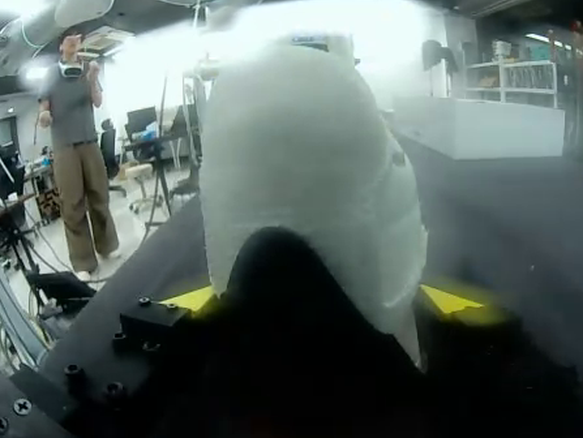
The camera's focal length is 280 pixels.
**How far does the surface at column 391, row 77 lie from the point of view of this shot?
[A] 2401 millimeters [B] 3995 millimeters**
[B]

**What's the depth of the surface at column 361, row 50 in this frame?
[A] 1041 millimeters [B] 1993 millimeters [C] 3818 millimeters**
[C]

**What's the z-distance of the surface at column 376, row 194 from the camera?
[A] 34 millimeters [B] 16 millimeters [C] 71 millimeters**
[C]

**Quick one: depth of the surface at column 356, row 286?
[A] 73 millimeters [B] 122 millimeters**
[A]

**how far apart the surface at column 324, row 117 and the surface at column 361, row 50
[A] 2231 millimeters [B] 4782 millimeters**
[B]

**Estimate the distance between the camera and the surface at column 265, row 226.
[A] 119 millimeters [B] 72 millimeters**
[B]

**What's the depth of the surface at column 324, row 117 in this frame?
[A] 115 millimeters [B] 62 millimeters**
[B]

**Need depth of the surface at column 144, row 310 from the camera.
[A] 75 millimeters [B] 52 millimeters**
[A]

